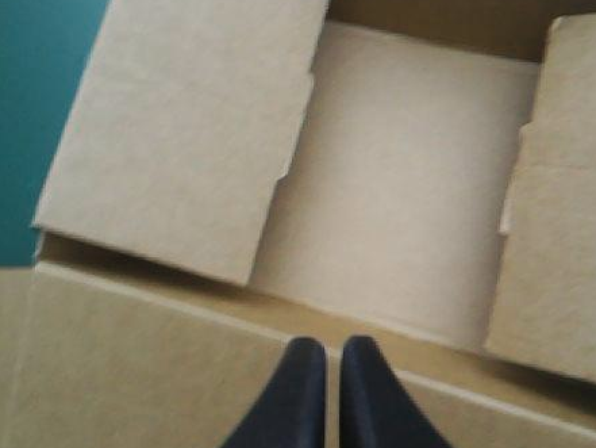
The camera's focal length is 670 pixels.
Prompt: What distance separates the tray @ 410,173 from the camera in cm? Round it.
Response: 39 centimetres

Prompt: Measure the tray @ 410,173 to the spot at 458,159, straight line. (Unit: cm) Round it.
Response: 3 centimetres

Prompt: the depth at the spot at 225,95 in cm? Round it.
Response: 32 centimetres

